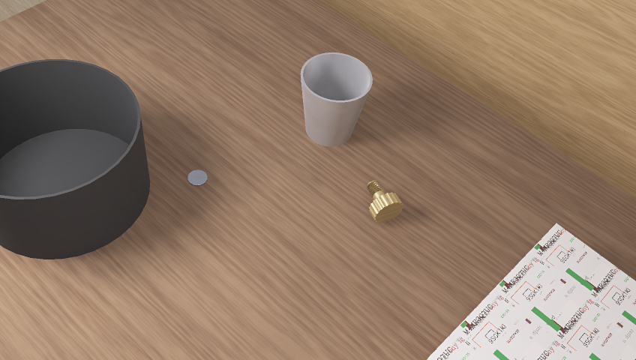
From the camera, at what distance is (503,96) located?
1.20 metres

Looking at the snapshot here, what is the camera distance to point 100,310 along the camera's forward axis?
26.47 inches

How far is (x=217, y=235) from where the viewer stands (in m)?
0.74

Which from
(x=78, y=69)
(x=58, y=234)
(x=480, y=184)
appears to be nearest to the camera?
(x=58, y=234)

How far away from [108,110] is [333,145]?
28.5 cm

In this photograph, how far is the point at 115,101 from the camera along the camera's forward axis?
0.76 metres

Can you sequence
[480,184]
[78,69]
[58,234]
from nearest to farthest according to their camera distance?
1. [58,234]
2. [78,69]
3. [480,184]

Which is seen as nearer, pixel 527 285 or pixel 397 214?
pixel 527 285

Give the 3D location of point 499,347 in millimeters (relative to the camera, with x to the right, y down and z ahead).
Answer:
(180, 166, 636)

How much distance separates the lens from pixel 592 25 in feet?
3.30

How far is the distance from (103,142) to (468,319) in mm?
489

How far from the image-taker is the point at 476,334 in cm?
64.2

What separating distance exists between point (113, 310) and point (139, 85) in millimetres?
340

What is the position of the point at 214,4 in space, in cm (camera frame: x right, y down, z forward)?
(-16.3, -27.6, 100.5)

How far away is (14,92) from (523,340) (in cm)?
62.4

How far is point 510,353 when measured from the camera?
0.63 metres

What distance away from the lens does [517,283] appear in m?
0.68

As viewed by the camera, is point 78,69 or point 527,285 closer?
point 527,285

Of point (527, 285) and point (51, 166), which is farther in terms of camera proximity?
point (51, 166)

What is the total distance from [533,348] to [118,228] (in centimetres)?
45.9

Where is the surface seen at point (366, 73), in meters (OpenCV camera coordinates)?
(0.060, -0.134, 0.803)

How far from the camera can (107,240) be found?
0.72m

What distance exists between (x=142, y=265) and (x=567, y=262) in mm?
468
